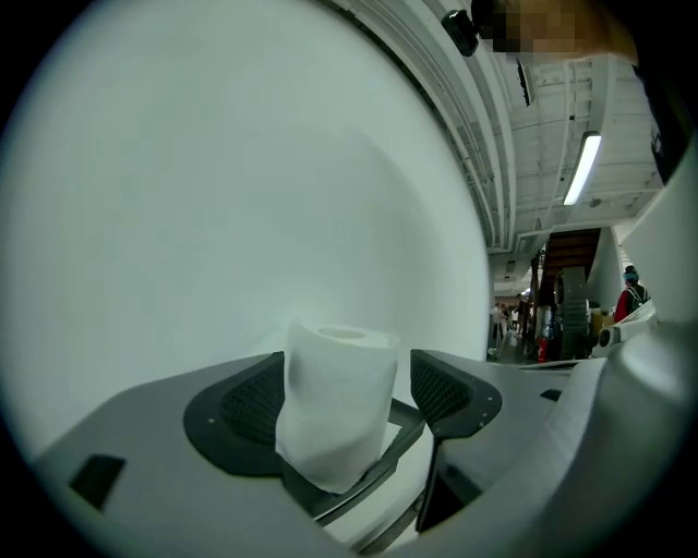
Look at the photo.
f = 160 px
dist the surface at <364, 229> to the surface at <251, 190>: 14.3 centimeters
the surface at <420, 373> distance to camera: 7.3 centimeters
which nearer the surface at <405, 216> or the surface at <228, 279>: the surface at <228, 279>
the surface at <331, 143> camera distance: 18.2 centimeters
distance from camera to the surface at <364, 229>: 21.7 centimeters
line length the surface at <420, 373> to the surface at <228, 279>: 14.0 centimeters
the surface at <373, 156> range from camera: 24.6 centimeters
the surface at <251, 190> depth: 11.9 centimeters
